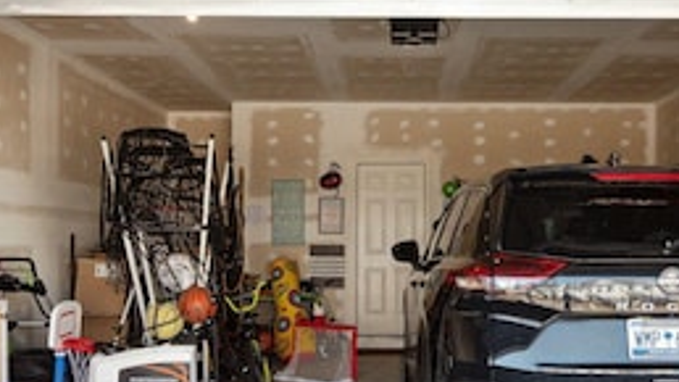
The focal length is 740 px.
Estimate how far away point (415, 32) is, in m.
5.051
